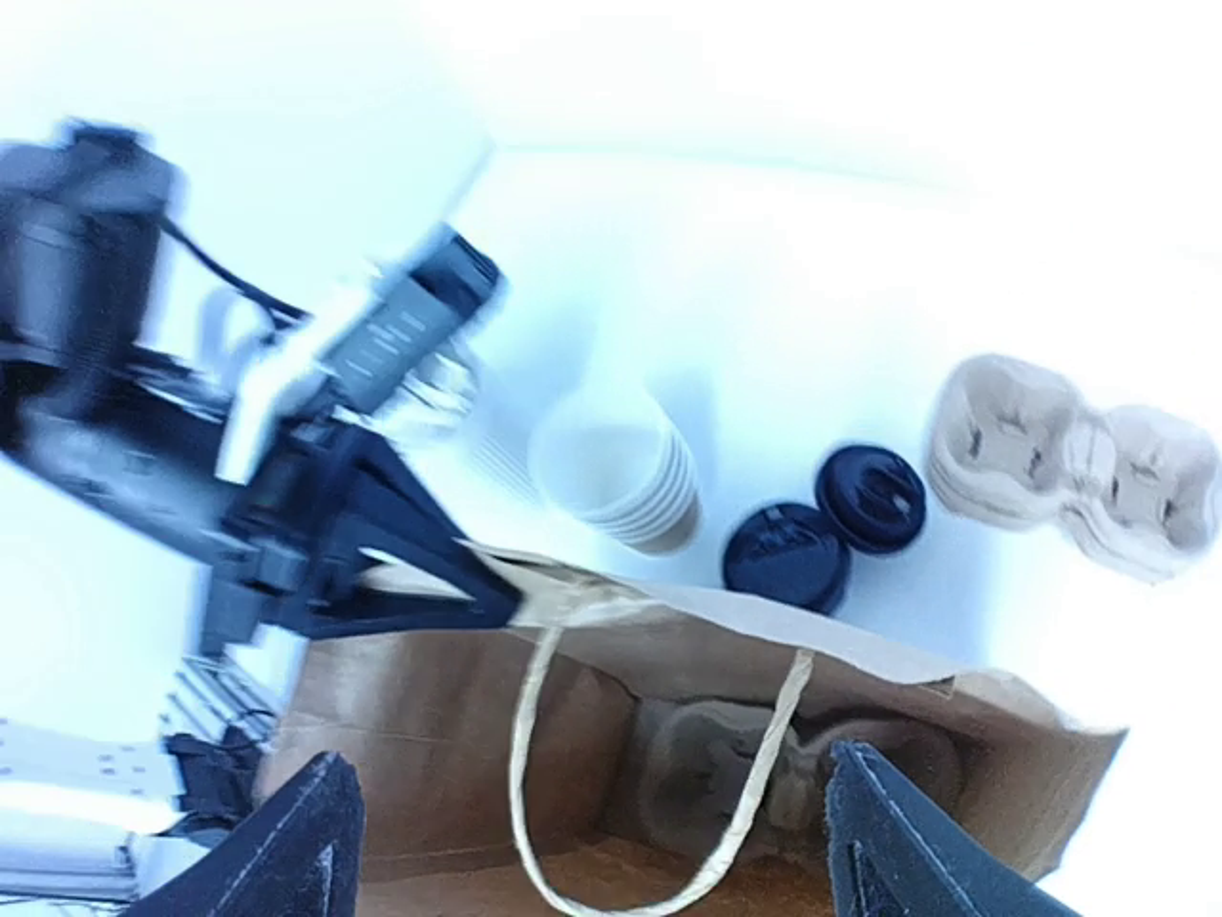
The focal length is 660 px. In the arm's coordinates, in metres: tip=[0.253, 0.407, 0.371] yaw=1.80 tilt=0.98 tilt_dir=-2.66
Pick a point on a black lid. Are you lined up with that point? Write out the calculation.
Black lid: at (787, 554)
Where the gripper would land, going straight down: (785, 763)
Gap right in the picture ≈ 0.015 m
Gap up in the picture ≈ 0.139 m
Picture right, in the arm's axes = (cos(yaw), sin(yaw)) = (cos(1.80), sin(1.80)) = (-0.227, 0.974)
Picture up, in the arm's axes = (-sin(yaw), cos(yaw)) = (-0.974, -0.227)
Move = gap right × picture right + gap up × picture up = 0.015 × (-0.227, 0.974) + 0.139 × (-0.974, -0.227) = (-0.139, -0.017) m
Target = tip + move = (0.253, 0.407) + (-0.139, -0.017) = (0.114, 0.390) m
Length of the move = √((-0.139)² + (-0.017)²) = 0.140 m
Lined up (within 0.02 m)? 0.140 ≥ 0.02, so no
